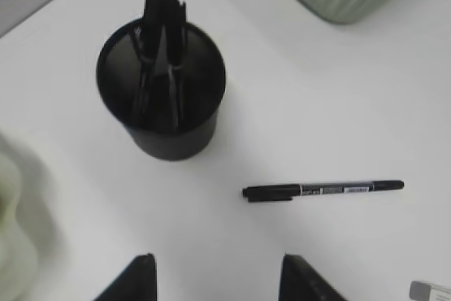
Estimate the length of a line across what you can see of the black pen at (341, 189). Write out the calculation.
Physical size ≈ 14.1 cm
Opposite edges: (243, 195), (403, 186)
Size in the image = √((403 - 243)² + (195 - 186)²) = 160 px
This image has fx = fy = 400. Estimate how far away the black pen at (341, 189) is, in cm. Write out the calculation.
Distance from the camera = focal length × physical size / size in the image = 400 × 14.1 / 160 = 35.2 cm
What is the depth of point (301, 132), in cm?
35.7
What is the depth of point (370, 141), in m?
0.359
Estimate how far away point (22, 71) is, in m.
0.351
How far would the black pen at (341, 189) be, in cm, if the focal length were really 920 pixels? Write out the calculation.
Distance from the camera = focal length × physical size / size in the image = 920 × 14.1 / 160 = 81.1 cm
